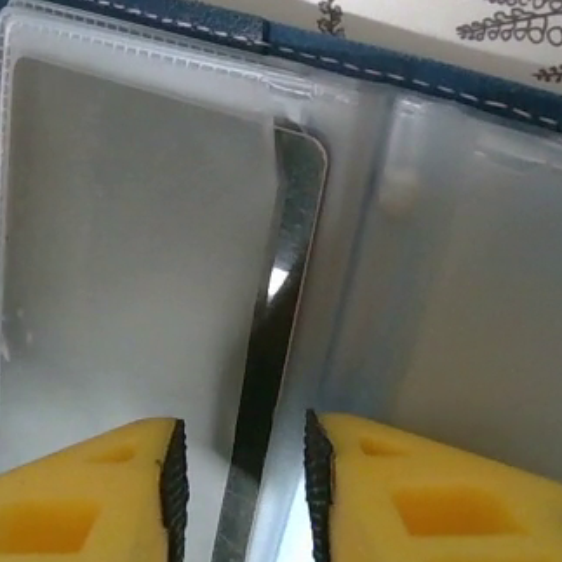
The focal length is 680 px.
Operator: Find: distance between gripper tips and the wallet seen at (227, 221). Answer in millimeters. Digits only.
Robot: 31
